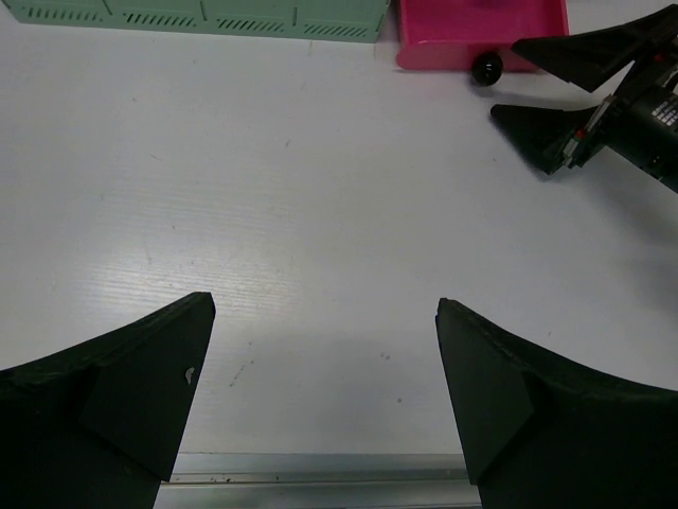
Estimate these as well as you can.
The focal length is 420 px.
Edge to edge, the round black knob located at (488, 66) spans 0.03 meters.
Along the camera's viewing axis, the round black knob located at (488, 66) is 0.39 meters out.
